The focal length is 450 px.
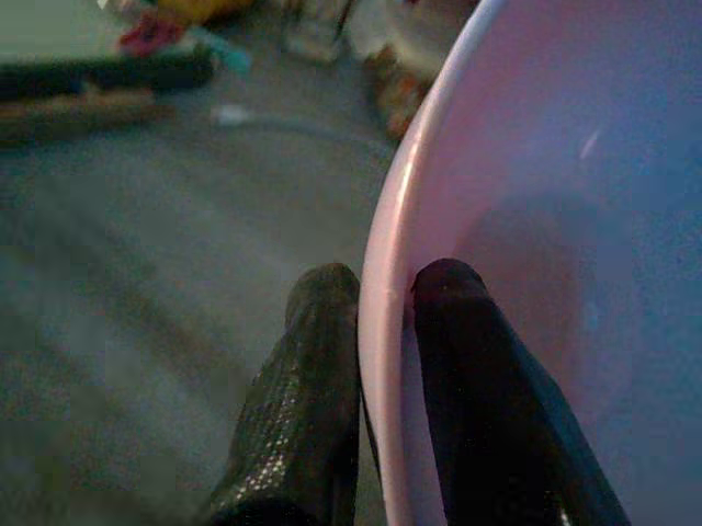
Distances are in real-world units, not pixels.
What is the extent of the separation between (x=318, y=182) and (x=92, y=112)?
126 mm

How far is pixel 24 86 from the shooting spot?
21.6cm

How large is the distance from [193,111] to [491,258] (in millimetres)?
231

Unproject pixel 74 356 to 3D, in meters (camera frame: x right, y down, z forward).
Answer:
(-0.092, 0.033, 0.147)

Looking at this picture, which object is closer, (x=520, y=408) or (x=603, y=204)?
(x=520, y=408)

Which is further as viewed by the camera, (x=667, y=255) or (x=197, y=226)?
(x=197, y=226)

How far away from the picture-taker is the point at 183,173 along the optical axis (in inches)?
9.22

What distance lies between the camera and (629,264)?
131 millimetres

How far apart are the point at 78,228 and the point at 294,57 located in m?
0.268

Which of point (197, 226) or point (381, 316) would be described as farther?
point (197, 226)

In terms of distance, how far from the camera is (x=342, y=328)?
2.77 inches

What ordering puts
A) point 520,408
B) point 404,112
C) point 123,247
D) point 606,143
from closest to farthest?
point 520,408, point 606,143, point 123,247, point 404,112

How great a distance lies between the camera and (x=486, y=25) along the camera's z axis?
6.9 centimetres

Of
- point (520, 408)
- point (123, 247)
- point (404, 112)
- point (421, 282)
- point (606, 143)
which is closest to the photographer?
point (520, 408)

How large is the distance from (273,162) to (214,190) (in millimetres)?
47

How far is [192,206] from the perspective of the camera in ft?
0.719

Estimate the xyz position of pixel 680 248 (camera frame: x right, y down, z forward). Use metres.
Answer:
(0.096, -0.003, 0.129)

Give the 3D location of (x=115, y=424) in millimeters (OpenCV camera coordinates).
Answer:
(-73, 52, 137)

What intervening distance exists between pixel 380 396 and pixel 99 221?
0.172 metres

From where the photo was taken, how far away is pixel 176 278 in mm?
186

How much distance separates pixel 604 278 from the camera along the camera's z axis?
130mm

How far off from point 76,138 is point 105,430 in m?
0.156

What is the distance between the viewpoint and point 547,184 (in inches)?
4.71
